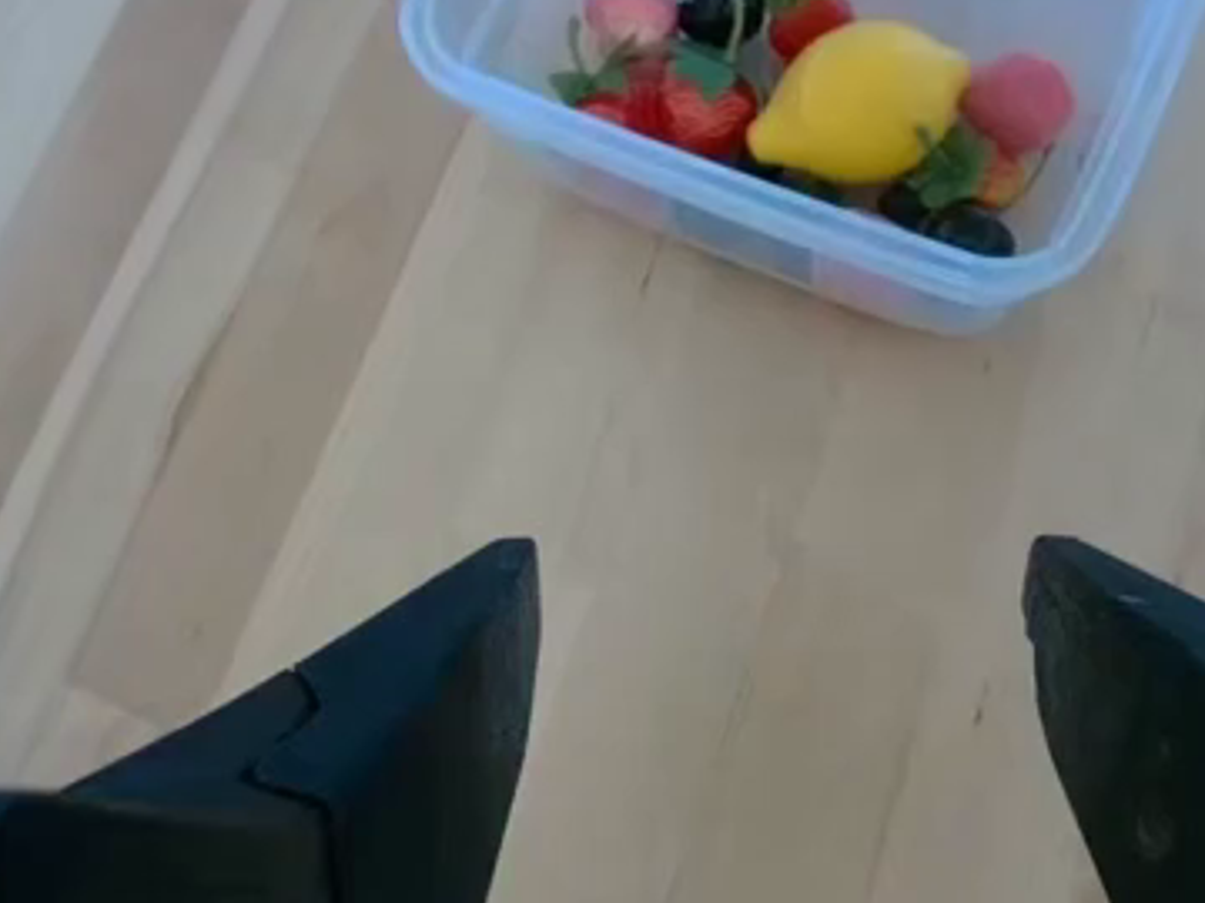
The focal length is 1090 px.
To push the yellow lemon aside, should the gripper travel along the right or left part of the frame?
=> Right
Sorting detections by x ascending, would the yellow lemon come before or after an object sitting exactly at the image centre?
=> After
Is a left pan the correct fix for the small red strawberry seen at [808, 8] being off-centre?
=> No
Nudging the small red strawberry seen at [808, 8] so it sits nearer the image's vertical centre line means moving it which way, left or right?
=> Left
